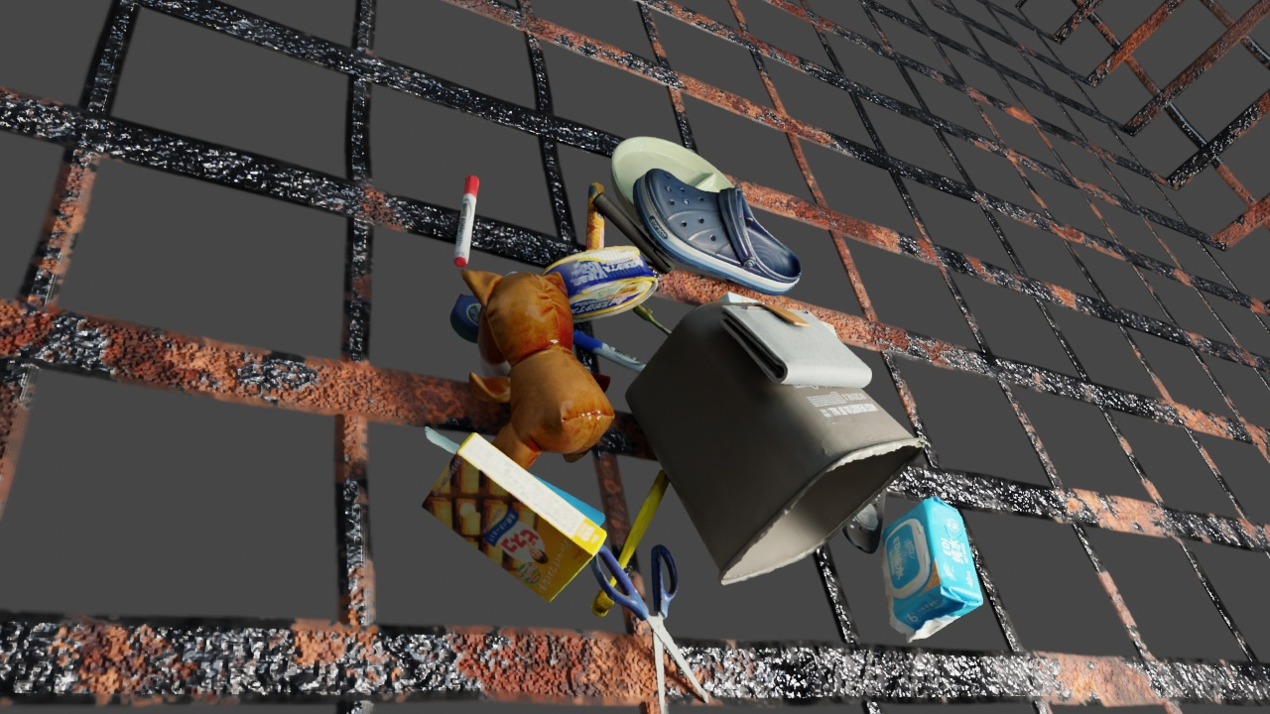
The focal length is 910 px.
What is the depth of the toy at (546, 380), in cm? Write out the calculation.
Edges: (493, 272), (569, 461)
Actual size ≈ 19.3 cm
Size in pixels = √((569 − 493)² + (461 − 272)²) = 204 px
Depth = focal length × actual size ÷ size in pixels = 910 × 19.3 ÷ 204 = 86.1 cm
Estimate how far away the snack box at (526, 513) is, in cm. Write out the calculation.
Edges: (426, 427), (604, 543)
Actual size ≈ 17.7 cm
Size in pixels = √((604 − 426)² + (543 − 427)²) = 212 px
Depth = focal length × actual size ÷ size in pixels = 910 × 17.7 ÷ 212 = 76.0 cm
